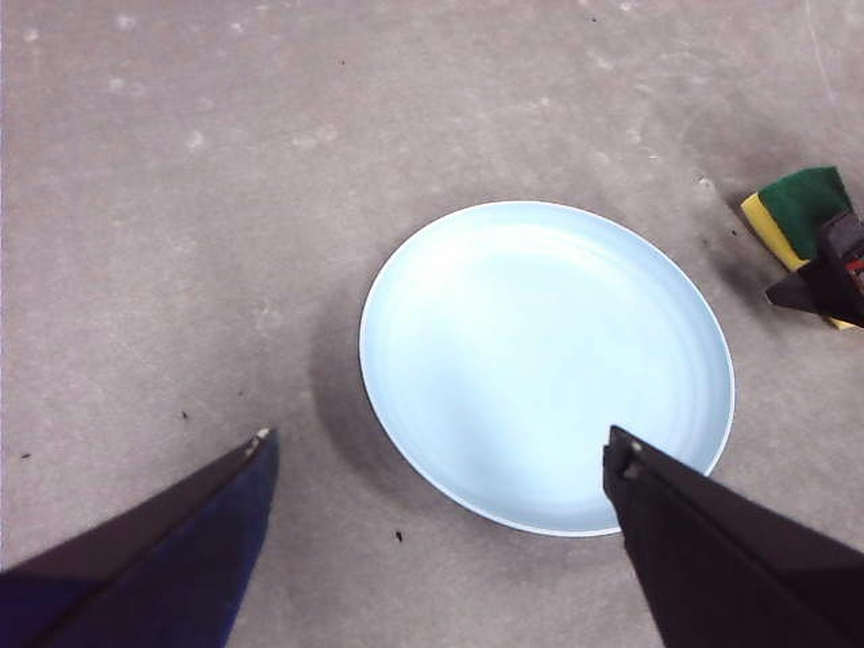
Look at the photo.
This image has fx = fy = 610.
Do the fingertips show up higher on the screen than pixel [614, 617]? Yes.
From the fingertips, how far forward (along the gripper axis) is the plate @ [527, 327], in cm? Approx. 21.9 cm.
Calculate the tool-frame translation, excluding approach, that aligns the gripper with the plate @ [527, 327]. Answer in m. 0.050 m right and 0.055 m down.
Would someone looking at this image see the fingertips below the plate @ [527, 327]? Yes.
